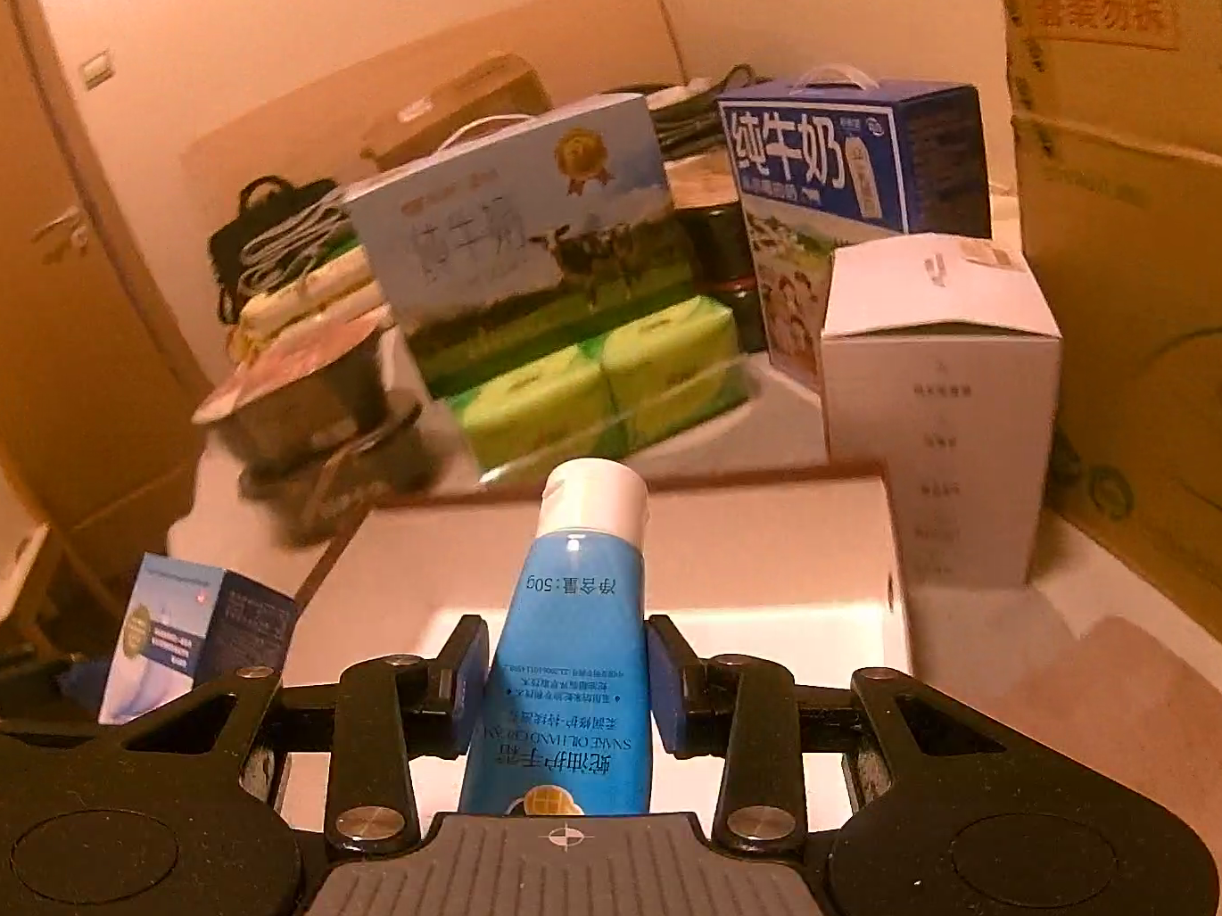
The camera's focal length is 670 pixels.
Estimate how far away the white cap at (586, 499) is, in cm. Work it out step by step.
Physical size ≈ 2.5 cm
Edge pixels: (543, 494), (645, 507)
Apparent size = √((645 - 543)² + (507 - 494)²) = 103 px
Distance from the camera = focal length × physical size / apparent size = 670 × 2.5 / 103 = 16.3 cm
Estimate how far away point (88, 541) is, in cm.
168.3
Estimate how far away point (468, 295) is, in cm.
56.6
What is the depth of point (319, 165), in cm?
143.2
